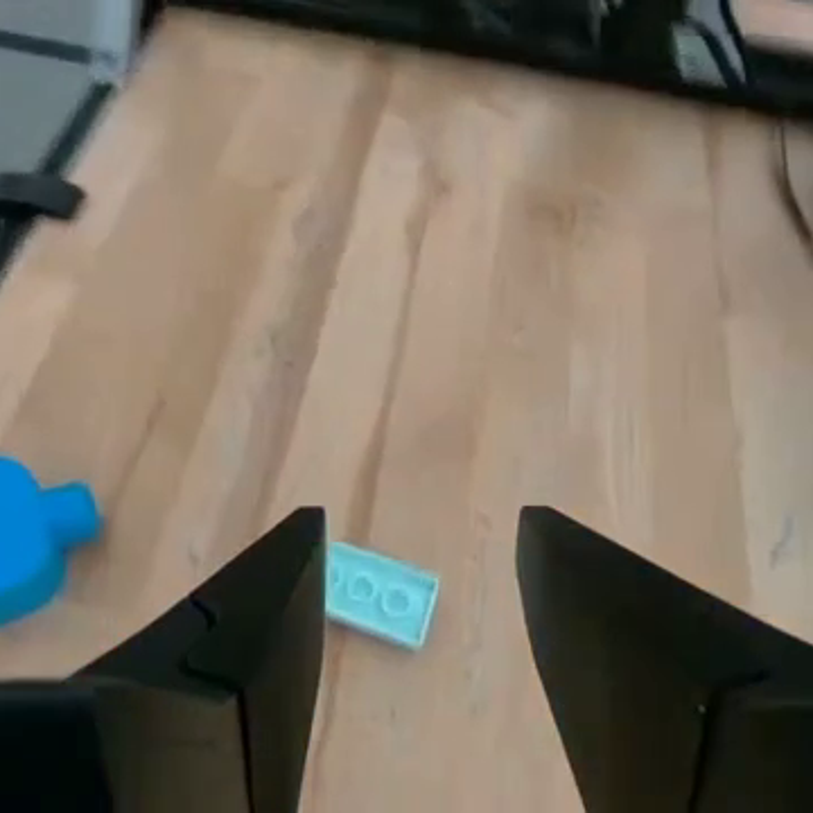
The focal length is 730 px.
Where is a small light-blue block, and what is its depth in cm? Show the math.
Position in the image: (380, 588)
Edge pixels: (365, 630), (389, 559)
Span in the image = √((389 - 365)² + (630 - 559)²) = 75 px
True span ≈ 3.3 cm
Depth = focal length × true span / span in the image = 730 × 3.3 / 75 = 32.1 cm
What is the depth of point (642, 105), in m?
0.551
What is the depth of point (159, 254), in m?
0.434
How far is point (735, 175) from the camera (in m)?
0.515
